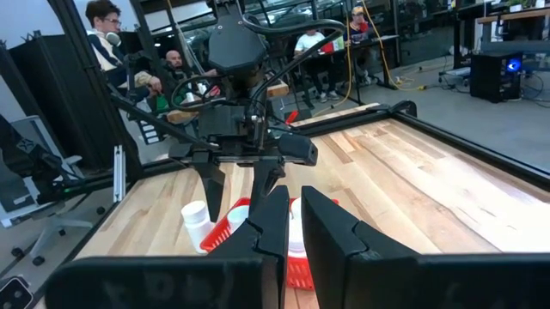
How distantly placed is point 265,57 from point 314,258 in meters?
0.29

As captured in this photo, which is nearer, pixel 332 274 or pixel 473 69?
pixel 332 274

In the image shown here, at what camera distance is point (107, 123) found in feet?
2.33

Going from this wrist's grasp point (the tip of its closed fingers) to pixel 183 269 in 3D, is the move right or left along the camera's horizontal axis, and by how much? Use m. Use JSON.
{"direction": "left", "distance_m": 0.022}

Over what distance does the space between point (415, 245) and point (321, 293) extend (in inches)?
12.29

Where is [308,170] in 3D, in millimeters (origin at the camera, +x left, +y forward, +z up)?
(-73, 598, -37)

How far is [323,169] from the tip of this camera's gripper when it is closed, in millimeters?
486

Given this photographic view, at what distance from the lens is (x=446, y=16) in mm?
4832

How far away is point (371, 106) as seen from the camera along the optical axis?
0.86 meters

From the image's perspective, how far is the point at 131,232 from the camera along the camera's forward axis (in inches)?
20.43

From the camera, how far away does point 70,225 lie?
2.26m

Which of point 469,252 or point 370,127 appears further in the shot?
point 370,127

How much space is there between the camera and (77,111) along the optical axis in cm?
295.5

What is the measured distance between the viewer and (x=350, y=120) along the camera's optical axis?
801 mm

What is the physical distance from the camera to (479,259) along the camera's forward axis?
0.04m

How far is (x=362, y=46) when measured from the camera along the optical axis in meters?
4.54

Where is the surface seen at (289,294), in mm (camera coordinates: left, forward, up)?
(-17, 307, -156)

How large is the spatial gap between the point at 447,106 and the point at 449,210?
3652mm

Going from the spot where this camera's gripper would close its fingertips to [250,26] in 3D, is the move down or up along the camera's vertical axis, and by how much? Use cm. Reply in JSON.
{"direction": "up", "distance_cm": 15.7}

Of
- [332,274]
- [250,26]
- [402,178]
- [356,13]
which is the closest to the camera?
[332,274]

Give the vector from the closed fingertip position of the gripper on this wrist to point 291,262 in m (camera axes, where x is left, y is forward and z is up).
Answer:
(-0.008, 0.186, -0.097)

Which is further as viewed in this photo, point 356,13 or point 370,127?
point 356,13

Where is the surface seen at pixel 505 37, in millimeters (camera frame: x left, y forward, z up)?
(-2733, 3264, 1360)

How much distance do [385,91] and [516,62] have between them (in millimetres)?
1777

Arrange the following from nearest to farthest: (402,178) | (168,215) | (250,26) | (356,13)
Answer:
(250,26)
(402,178)
(168,215)
(356,13)

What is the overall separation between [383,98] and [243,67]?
4.34 m

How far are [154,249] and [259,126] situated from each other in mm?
288
